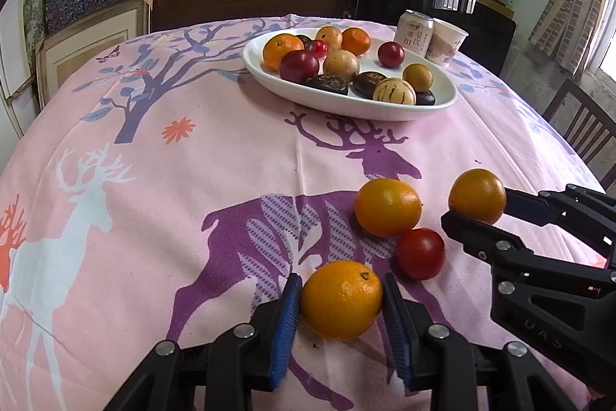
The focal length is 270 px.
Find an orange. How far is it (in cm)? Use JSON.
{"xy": [342, 299], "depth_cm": 10.3}
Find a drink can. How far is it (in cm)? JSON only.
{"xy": [414, 33], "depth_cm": 36.7}
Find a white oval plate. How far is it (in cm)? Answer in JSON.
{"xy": [301, 97], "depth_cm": 20.7}
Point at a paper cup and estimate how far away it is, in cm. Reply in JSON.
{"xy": [448, 41], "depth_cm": 38.0}
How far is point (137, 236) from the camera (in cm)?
13.1
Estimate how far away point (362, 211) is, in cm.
15.4
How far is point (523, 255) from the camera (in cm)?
10.0
